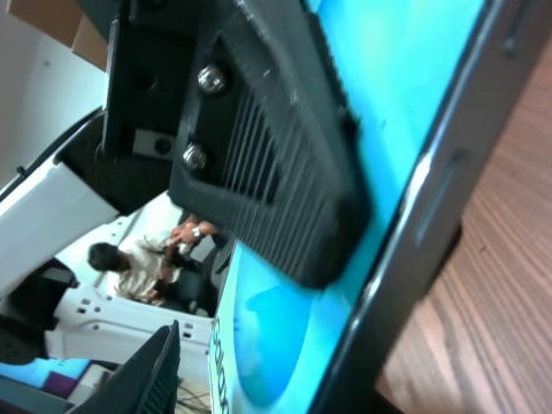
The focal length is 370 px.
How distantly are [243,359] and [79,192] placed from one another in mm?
185

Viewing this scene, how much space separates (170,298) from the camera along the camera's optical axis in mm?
2222

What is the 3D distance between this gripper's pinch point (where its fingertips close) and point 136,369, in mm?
33

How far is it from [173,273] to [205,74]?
2325 millimetres

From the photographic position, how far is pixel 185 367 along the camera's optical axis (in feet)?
1.135

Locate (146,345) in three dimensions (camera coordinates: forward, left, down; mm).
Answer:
(77, 28, 30)

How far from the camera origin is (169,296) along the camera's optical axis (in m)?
2.228

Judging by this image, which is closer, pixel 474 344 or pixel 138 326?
pixel 138 326

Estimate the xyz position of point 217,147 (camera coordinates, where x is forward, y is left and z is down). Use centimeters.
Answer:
(9.4, 1.5, -1.5)

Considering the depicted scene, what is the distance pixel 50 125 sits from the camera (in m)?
2.422

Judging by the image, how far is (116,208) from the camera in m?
0.230

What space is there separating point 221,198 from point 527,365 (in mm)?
357

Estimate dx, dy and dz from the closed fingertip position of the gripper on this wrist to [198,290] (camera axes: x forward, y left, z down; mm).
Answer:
(1968, 429, 433)

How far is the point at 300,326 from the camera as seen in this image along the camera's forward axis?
61 mm

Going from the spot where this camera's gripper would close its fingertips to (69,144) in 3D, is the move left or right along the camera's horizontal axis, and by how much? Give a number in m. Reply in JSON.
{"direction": "left", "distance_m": 0.108}

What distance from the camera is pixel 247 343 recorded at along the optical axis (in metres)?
0.084

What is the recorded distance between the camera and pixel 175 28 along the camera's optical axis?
0.100m

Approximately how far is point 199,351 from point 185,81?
296 millimetres

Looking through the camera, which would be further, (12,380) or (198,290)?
(198,290)

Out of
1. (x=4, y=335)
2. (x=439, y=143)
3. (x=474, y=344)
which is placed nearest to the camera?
(x=439, y=143)

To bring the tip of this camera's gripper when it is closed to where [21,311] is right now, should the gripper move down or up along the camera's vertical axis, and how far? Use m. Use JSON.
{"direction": "down", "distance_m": 0.057}

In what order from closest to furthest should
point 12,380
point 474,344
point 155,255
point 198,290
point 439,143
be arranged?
1. point 439,143
2. point 474,344
3. point 12,380
4. point 198,290
5. point 155,255

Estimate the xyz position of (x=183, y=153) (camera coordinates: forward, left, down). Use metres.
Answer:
(0.098, 0.025, -0.014)

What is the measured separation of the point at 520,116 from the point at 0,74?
285.2 centimetres

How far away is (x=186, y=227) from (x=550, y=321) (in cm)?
163.3

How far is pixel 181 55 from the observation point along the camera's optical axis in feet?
0.359

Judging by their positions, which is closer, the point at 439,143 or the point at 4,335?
the point at 439,143
